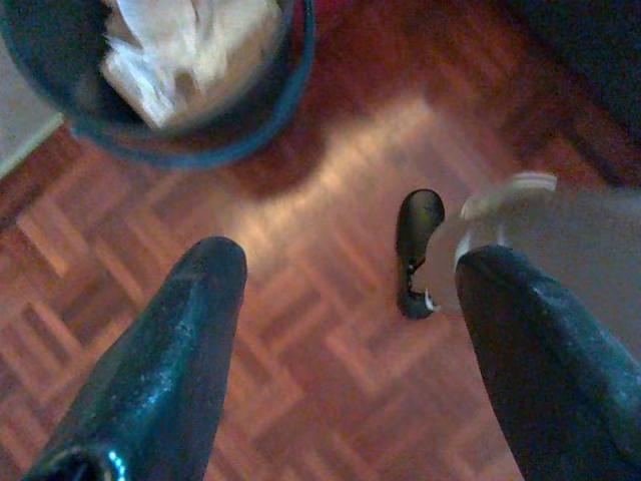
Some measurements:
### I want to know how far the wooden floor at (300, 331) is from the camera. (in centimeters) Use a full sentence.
Along the camera's viewing axis, the wooden floor at (300, 331) is 63.4 centimeters out.

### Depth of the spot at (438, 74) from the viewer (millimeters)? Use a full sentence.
The estimated depth of the spot at (438, 74) from the camera is 622 millimeters.

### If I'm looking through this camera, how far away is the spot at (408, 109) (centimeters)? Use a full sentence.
Measured from the camera, the spot at (408, 109) is 62.5 centimeters away.

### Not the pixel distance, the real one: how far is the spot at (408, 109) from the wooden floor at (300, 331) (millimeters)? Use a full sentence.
A string stretched from the spot at (408, 109) to the wooden floor at (300, 331) would measure 384 millimeters.

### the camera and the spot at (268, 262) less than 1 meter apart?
yes

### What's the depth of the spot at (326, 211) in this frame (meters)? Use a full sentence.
The spot at (326, 211) has a depth from the camera of 0.635 meters.

